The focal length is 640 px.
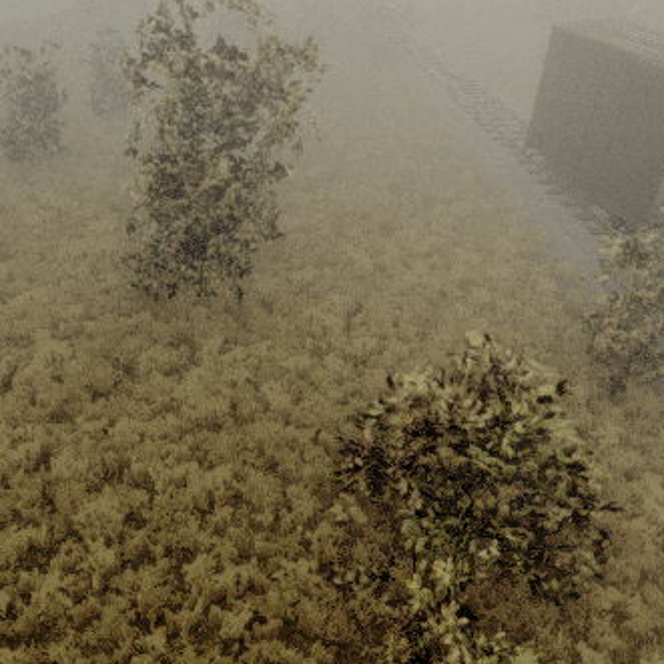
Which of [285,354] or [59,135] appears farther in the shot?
[59,135]

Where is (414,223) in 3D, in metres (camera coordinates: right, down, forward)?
(2.48, -3.31, 19.82)

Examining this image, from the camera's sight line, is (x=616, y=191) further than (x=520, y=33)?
No

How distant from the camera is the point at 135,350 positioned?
506 inches

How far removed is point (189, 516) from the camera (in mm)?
9541

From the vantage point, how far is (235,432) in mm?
11487

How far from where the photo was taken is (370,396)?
40.6 ft

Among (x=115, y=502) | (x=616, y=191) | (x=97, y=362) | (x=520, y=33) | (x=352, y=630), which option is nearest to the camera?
(x=352, y=630)

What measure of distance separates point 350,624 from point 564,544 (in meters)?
2.96

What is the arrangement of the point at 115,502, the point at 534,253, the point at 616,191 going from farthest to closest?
1. the point at 534,253
2. the point at 616,191
3. the point at 115,502

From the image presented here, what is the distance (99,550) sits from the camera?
8503mm

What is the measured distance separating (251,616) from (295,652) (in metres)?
0.74

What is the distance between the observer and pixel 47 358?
1228 centimetres

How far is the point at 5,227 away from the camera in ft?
54.5

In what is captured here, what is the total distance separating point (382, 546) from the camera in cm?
950

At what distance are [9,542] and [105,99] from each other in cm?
2269

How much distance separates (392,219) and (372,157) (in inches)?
210

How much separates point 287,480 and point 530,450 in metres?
4.65

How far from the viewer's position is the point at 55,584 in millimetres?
8077

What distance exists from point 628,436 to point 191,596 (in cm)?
834

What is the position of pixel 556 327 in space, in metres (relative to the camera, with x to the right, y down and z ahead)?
(5.30, -0.09, 15.50)
